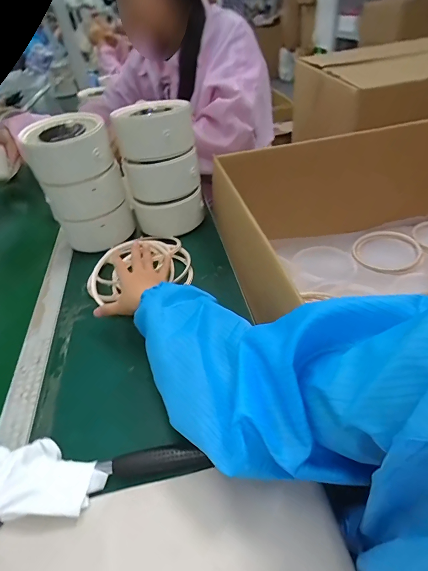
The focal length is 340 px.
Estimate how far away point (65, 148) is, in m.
0.542
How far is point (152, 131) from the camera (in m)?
0.585
